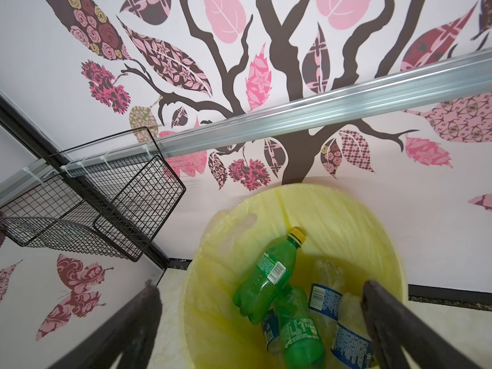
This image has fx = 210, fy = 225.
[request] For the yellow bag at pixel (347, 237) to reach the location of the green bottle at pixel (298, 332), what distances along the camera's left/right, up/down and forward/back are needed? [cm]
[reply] Left: 8.7cm, down: 12.3cm and back: 3.3cm
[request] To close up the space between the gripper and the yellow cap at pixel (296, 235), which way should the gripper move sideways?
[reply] Right
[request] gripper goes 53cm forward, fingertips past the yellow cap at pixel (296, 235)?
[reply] Yep
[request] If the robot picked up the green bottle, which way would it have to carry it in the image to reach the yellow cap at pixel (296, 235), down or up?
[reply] Up
